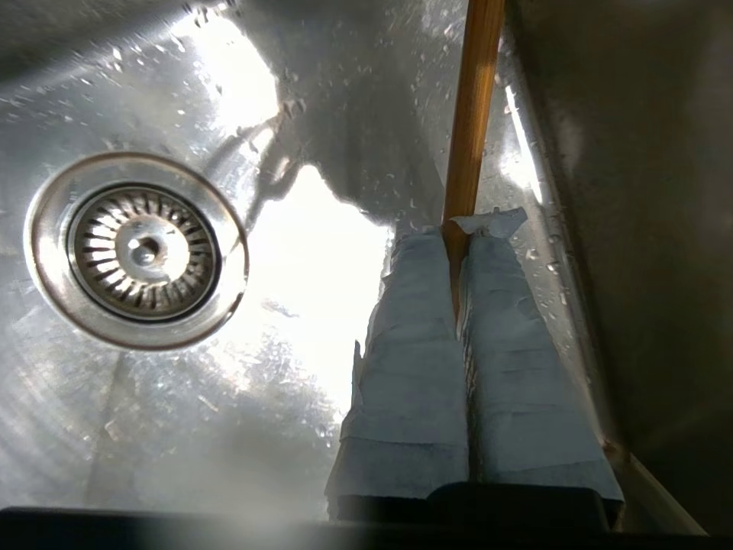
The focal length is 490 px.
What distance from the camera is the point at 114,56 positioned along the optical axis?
275mm

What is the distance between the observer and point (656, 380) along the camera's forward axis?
25.8cm

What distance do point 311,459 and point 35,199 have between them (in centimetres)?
23.3

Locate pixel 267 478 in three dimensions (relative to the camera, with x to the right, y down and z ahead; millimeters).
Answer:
(-68, 139, 340)

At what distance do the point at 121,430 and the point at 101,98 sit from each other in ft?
0.676

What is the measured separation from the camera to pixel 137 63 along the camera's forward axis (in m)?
0.277

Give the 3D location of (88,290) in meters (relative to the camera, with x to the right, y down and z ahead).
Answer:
(-0.169, 0.009, 0.309)

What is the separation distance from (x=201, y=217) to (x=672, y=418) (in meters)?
0.294

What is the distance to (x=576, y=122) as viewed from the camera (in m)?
0.252

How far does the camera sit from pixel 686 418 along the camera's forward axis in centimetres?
24.1

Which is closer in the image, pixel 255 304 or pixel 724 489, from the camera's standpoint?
pixel 724 489

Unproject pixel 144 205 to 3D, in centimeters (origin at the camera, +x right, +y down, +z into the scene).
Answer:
(-13.1, -4.2, 30.0)

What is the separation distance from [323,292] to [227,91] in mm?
129

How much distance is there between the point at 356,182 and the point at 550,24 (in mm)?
133

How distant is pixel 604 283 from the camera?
0.911ft

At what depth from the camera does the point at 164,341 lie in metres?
0.319

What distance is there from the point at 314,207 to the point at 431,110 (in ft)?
0.294

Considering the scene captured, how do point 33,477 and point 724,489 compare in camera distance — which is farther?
point 33,477

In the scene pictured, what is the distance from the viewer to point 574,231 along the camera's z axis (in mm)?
289

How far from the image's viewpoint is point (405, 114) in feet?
0.924
